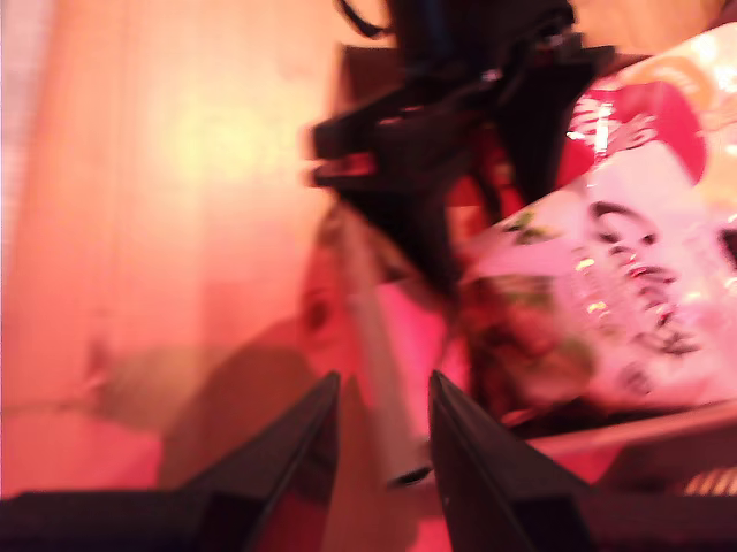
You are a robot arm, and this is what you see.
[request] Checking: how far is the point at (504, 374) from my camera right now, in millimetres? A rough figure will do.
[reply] 230
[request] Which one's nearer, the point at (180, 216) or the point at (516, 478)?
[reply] point at (516, 478)
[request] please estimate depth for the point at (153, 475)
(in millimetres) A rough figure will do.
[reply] 210
